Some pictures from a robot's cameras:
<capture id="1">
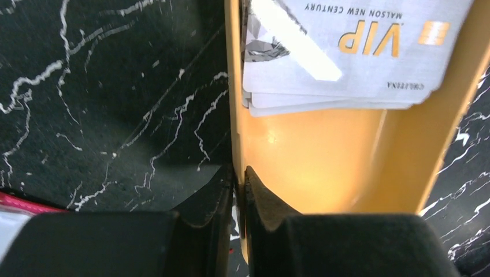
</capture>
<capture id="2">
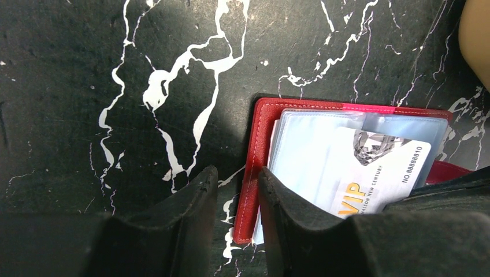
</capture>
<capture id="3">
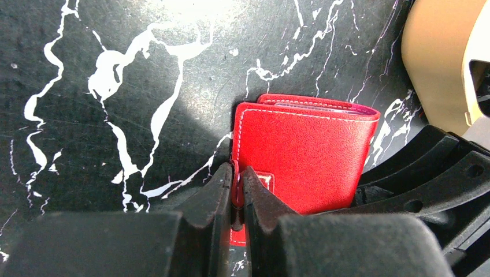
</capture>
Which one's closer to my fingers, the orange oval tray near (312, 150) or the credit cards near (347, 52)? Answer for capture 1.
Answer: orange oval tray
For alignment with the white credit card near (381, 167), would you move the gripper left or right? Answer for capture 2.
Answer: right
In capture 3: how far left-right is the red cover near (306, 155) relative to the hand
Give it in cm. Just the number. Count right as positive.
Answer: +4.0
